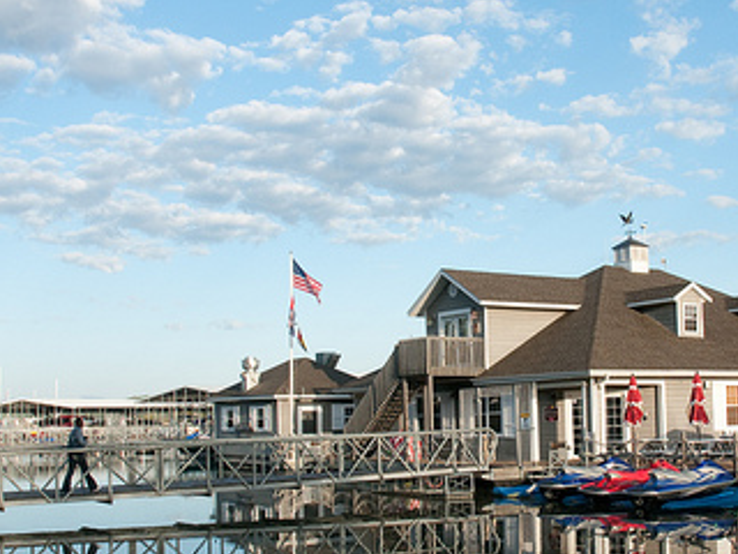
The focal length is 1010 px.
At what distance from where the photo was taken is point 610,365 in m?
31.3

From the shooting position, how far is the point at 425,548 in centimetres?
2144

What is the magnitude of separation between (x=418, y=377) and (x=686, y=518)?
39.8ft

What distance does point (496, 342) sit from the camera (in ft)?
121

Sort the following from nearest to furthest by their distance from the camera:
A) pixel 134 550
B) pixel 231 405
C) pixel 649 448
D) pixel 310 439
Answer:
pixel 134 550 < pixel 310 439 < pixel 649 448 < pixel 231 405

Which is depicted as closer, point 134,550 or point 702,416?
point 134,550

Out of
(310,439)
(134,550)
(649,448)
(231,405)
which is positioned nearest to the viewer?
(134,550)

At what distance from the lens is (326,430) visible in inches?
1933

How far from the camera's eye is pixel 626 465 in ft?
89.9

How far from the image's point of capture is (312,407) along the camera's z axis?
5002cm

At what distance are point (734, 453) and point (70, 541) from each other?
1790 centimetres

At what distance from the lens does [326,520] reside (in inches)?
1067

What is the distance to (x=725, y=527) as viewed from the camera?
23165 mm

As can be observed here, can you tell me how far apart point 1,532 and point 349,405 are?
24708 millimetres

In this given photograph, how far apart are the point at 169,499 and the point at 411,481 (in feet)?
34.3

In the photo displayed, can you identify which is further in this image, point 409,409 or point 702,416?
point 409,409

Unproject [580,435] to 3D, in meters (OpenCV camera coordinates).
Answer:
(7.02, 5.27, 32.96)

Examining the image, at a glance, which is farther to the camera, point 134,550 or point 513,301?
point 513,301

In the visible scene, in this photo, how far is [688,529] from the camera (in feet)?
75.5

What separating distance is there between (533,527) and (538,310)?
1481 centimetres

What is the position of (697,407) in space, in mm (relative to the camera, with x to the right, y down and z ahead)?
(10176, 4056, 30388)

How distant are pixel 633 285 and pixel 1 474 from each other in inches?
1001

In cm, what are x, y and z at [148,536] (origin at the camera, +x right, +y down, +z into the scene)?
(-503, 601, 2389)
